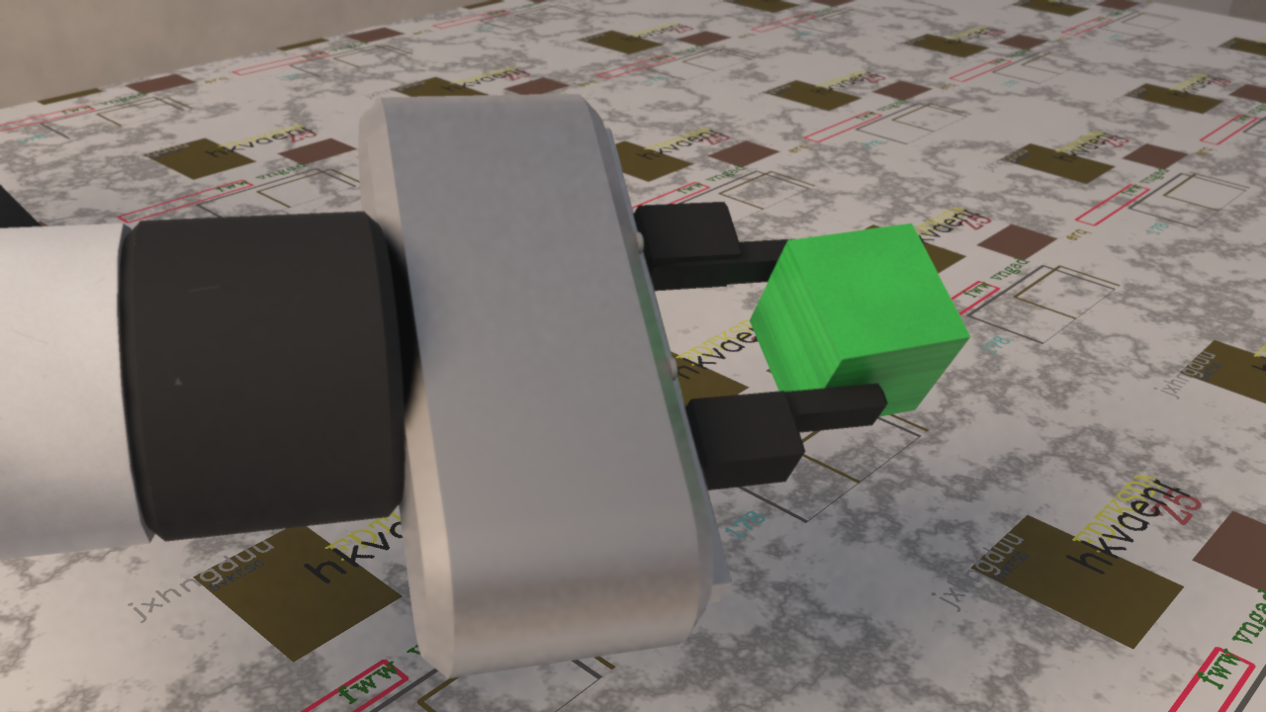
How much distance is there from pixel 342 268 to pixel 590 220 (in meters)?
0.060

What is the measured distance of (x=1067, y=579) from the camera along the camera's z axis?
44.5cm

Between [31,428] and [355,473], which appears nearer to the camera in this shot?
[31,428]

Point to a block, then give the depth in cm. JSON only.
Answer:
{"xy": [859, 315], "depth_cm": 28.3}

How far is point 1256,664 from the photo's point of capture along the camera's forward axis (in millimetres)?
410

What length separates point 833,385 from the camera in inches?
11.25

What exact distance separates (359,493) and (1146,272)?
1.782ft

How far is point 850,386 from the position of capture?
28.7cm

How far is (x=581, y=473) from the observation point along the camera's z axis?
0.242 meters

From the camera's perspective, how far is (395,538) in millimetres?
456

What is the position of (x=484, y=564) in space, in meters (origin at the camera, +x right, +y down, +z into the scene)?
(-0.028, 0.039, 0.229)

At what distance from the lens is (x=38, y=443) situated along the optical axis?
0.735ft

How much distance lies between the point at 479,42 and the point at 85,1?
1.491 feet

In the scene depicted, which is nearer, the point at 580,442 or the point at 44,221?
the point at 580,442

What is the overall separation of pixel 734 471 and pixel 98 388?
0.130 m

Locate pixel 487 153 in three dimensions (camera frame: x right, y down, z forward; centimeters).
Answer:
(-3.3, -4.6, 28.1)

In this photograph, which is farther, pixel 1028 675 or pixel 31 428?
pixel 1028 675

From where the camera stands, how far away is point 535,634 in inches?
9.27
